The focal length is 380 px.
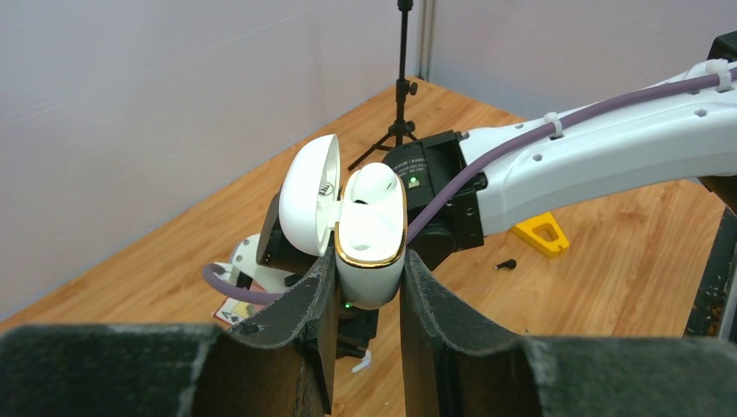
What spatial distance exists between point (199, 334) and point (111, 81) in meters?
0.584

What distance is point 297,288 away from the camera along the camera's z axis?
102mm

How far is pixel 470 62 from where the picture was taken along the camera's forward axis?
2.954ft

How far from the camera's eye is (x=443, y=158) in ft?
0.856

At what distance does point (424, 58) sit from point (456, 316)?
991mm

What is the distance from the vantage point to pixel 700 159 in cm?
22.8

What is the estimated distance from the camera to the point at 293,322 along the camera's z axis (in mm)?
80

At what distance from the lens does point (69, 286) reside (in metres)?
0.549

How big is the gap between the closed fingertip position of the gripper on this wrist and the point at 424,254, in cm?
10.6

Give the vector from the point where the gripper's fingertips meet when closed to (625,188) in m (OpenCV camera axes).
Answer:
(0.162, -0.032, 0.090)

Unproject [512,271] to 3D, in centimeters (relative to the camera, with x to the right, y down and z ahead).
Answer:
(20.2, 8.8, 55.3)

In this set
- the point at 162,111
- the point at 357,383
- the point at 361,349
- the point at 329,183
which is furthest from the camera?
the point at 162,111

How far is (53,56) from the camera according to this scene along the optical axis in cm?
42.8

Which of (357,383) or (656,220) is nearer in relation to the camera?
(357,383)

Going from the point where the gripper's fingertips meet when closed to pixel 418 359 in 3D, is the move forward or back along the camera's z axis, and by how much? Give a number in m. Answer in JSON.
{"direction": "back", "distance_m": 0.065}

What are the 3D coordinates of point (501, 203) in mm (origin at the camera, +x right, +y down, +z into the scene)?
(81, -5, 241)

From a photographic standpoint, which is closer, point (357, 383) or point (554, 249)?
point (357, 383)

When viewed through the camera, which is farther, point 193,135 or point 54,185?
point 193,135

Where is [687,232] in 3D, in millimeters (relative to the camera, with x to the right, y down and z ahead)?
(500, 33, 595)

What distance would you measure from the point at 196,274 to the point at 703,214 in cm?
82.4

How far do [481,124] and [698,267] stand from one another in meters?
0.454

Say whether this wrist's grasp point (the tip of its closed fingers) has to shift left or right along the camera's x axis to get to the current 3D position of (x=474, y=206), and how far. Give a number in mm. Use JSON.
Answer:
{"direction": "right", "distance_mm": 64}

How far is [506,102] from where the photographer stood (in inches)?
35.25

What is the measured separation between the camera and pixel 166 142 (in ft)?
1.880

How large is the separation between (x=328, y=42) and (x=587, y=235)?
1.899 feet

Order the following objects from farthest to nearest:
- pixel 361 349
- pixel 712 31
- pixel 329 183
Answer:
pixel 712 31 → pixel 361 349 → pixel 329 183

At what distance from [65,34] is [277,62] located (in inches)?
11.88
